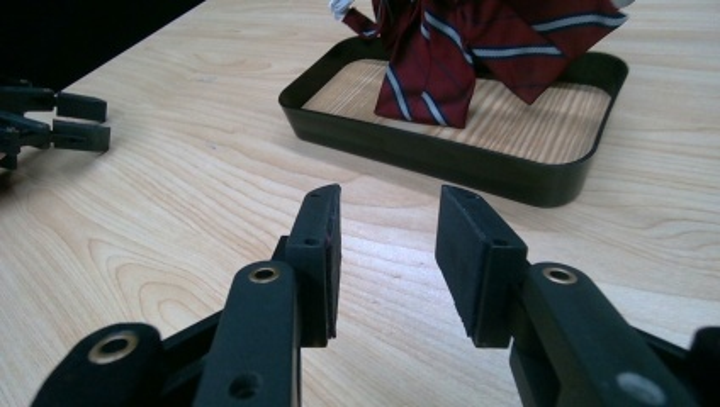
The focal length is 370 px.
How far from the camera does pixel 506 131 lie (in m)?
0.212

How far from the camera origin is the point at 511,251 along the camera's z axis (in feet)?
0.241

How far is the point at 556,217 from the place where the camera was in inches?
7.06

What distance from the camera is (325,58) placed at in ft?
0.946

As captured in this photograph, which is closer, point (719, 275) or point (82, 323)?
point (719, 275)

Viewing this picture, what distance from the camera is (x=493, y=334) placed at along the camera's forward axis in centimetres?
8.0

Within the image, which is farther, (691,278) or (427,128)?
(427,128)

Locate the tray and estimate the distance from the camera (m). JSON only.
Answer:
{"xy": [425, 155], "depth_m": 0.204}

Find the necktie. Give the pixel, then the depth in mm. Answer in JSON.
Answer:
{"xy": [450, 51], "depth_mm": 220}

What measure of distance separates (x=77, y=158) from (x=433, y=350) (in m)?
0.364

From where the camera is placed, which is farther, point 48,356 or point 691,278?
point 48,356

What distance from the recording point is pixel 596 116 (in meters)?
0.204

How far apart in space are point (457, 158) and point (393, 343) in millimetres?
97

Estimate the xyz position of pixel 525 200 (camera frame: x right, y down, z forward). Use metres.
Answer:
(0.084, -0.001, 0.186)

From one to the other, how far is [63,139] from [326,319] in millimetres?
340

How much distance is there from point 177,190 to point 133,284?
0.250 ft

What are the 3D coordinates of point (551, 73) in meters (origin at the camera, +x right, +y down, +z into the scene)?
(0.104, -0.070, 0.199)

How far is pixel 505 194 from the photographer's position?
0.625ft

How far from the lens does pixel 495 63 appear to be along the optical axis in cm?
20.8
